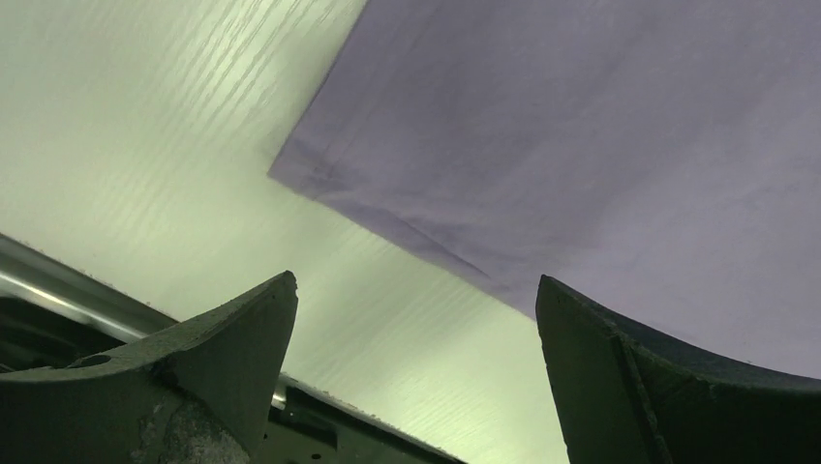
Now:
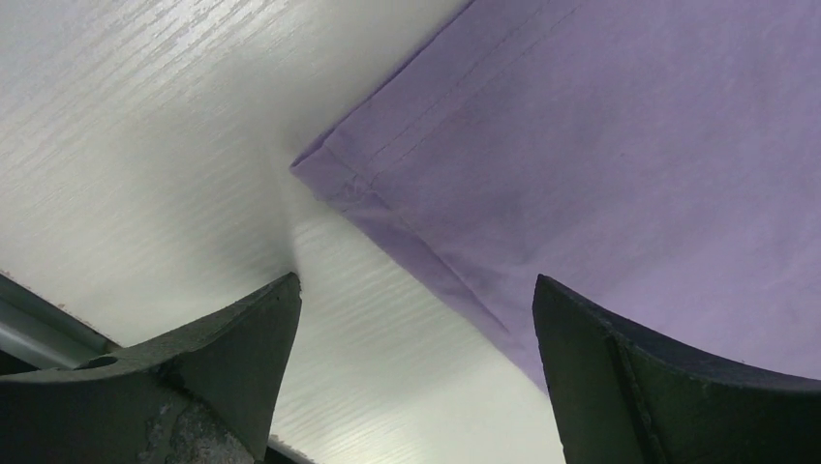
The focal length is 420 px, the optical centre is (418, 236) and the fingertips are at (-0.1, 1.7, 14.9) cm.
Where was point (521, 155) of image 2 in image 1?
[443, 125]
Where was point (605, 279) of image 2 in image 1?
[564, 215]
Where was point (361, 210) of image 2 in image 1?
[329, 194]
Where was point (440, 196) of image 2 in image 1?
[387, 172]
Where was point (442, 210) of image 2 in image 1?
[393, 182]
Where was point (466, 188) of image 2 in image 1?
[406, 162]
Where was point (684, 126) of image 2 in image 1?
[583, 67]
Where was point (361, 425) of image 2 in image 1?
[411, 373]
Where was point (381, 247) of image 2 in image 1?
[354, 221]
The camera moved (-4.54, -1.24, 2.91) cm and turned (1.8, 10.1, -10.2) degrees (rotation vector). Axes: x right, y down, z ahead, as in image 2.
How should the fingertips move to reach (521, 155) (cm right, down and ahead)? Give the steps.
Match in image 1: (443, 125)
Lens distortion: small
Corrected for the turn = (443, 125) rotated by (-1.8, -10.1, 10.2) degrees = (387, 138)
Disparity in x = 387 − 521 = -134 px
Pixels from centre = 387 − 418 = -31 px
Depth = (focal length × move right − pixels from centre × move ahead) ÷ disparity = (420 × (-4.54) − (-31) × 2.91) ÷ (-134) = (-1906.8 − (-90.21)) ÷ (-134) = -1816.59 ÷ (-134) = 13.6 cm
Right of the camera = (x − centre x) × depth ÷ focal length = (521 − 418) × 13.6 ÷ 420 = 3.3 cm
Down from the camera = (y − centre y) × depth ÷ focal length = (155 − 236) × 13.6 ÷ 420 = -2.6 cm
Offset = (right, down, depth) − fingertips = (3.3, -2.6, 13.6) − (-0.1, 1.7, 14.9) = (3.4, -4.3, -1.3) cm
If I closed now, would that point be between the fingertips? no
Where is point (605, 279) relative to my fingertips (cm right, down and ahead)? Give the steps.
Match in image 1: (564, 215)
Lens distortion: small
Corrected for the turn = (564, 215) rotated by (-1.8, -10.1, 10.2) degrees = (486, 247)
Disparity in x = 486 − 605 = -119 px
Pixels from centre = 486 − 418 = 68 px
Depth = (focal length × move right − pixels from centre × move ahead) ÷ disparity = (420 × (-4.54) − 68 × 2.91) ÷ (-119) = (-1906.8 − 197.88) ÷ (-119) = -2104.68 ÷ (-119) = 17.7 cm
Right of the camera = (x − centre x) × depth ÷ focal length = (605 − 418) × 17.7 ÷ 420 = 7.9 cm
Down from the camera = (y − centre y) × depth ÷ focal length = (279 − 236) × 17.7 ÷ 420 = 1.8 cm
Offset = (right, down, depth) − fingertips = (7.9, 1.8, 17.7) − (-0.1, 1.7, 14.9) = (8.0, 0.1, 2.8) cm
If I closed now, would that point be between the fingertips? no
